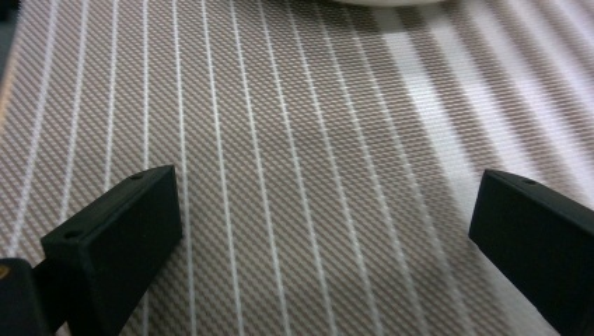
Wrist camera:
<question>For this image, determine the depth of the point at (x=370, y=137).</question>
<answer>4.4 inches</answer>
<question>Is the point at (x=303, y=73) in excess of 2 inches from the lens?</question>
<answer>Yes</answer>
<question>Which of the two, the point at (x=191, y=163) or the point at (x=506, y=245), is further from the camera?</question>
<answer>The point at (x=191, y=163)</answer>
